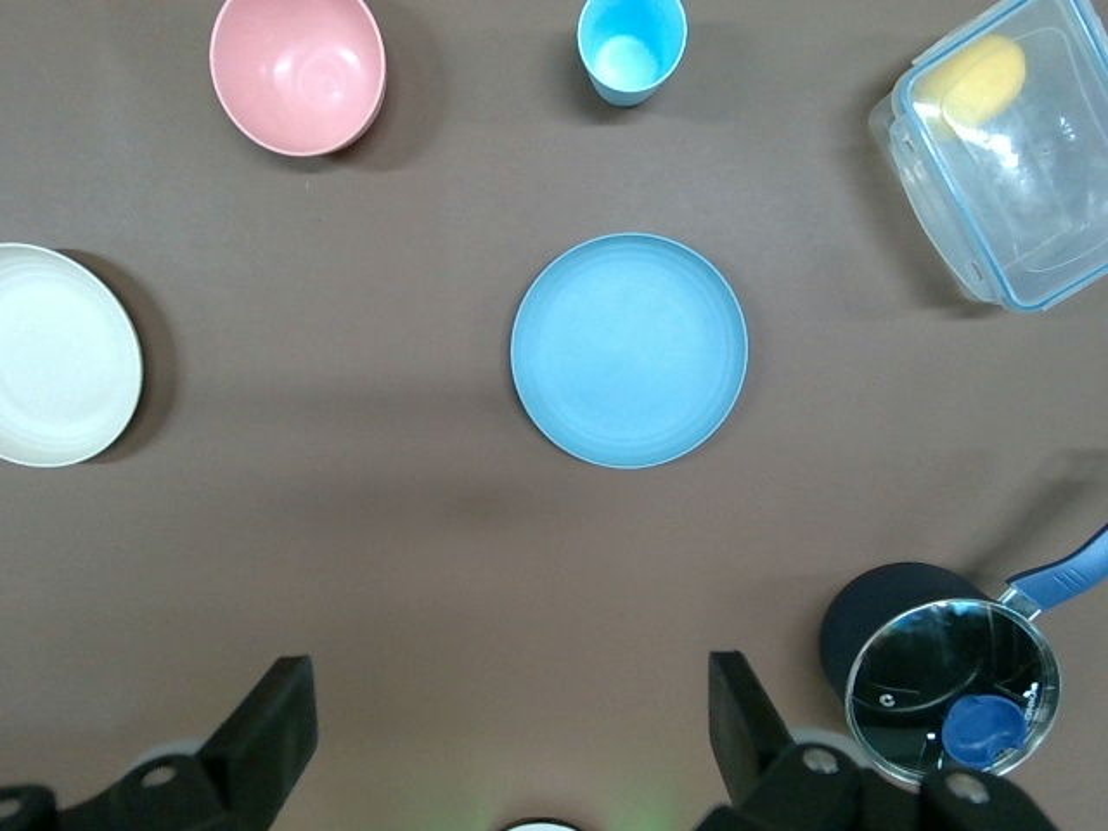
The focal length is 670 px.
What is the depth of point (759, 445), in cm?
60.2
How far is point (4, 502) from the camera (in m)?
0.64
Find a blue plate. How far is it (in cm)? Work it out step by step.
Location: (629, 348)
Opposite edges: (509, 351), (748, 351)
Size in pixels = 748 - 509 = 239 px
Real size: about 20.6 cm
Depth = focal length * real size / size in pixels = 670 * 20.6 / 239 = 57.7 cm
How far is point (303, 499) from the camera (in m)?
0.63
